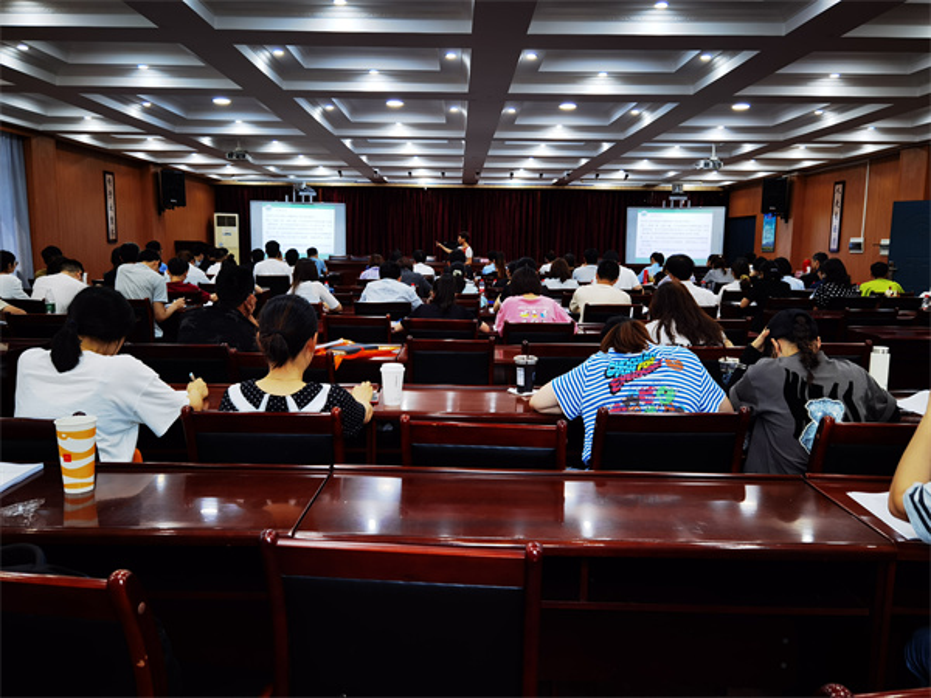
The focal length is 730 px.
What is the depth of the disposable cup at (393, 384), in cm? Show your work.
Edges: (392, 362), (392, 405)
Actual span ≈ 16.3 cm
Span in pixels = 405 - 362 = 43 px
Depth = focal length · actual span / span in pixels = 730 · 16.3 / 43 = 276.7 cm
